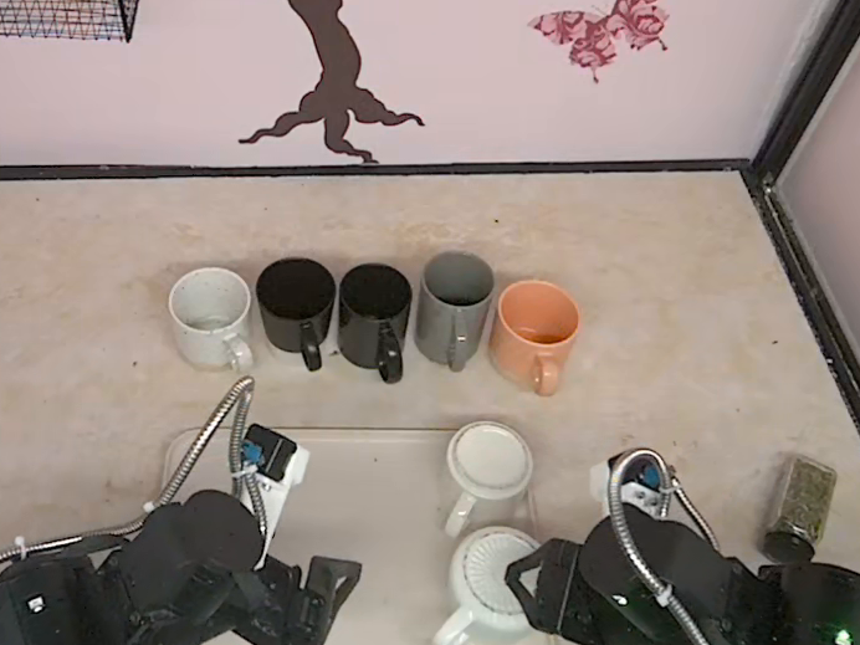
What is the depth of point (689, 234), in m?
1.179
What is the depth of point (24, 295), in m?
1.107
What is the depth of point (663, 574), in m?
0.520
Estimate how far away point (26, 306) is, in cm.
109.6
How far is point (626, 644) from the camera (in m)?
0.615
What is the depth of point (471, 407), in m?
1.003
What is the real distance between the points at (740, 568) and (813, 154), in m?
0.849
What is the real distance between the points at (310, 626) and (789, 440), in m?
0.635
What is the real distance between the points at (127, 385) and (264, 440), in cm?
42.1
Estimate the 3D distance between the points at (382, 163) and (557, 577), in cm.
71.5
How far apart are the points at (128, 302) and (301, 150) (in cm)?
32.5
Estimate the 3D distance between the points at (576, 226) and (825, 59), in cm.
36.0
